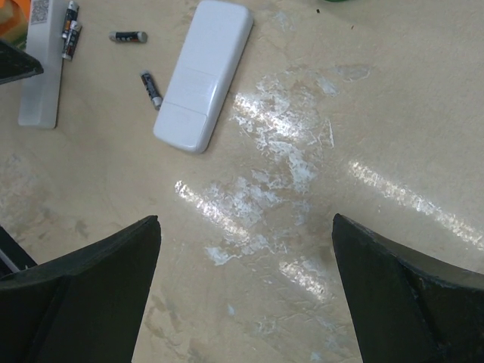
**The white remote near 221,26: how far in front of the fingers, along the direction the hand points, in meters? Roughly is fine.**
Approx. 0.19 m

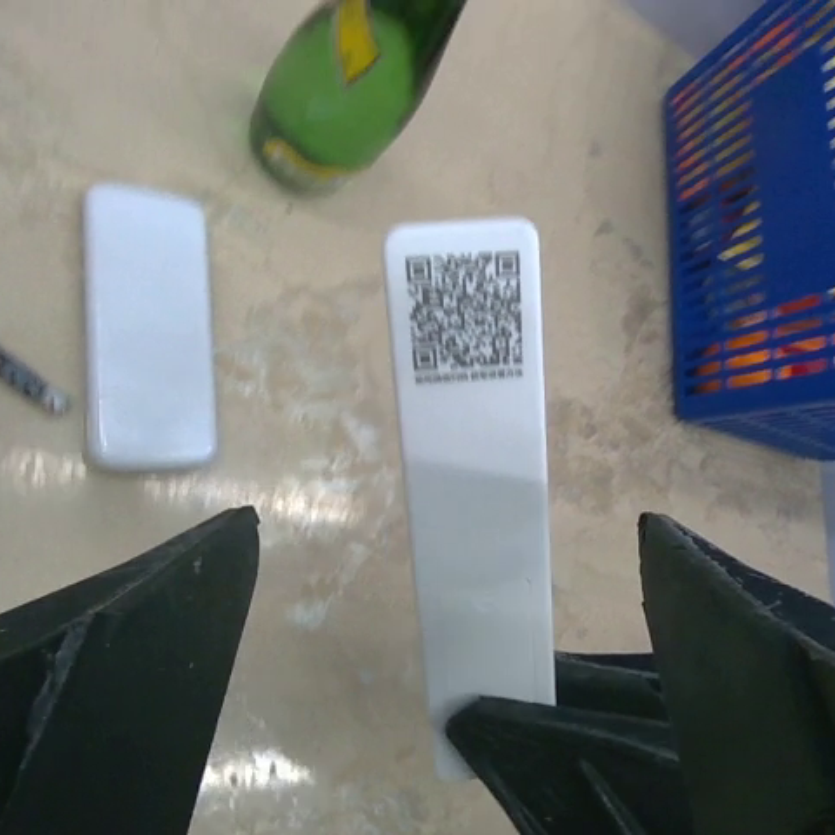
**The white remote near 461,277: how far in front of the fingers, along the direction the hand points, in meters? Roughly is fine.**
Approx. 0.04 m

